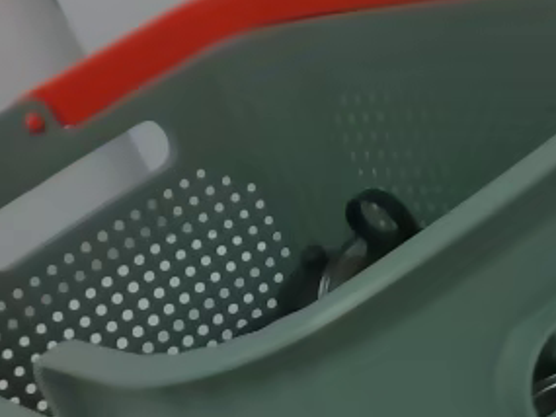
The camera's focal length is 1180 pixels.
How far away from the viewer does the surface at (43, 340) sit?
56.2 cm.

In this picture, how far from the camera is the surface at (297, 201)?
60.4 cm.

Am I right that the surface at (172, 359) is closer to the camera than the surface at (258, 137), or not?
Yes.

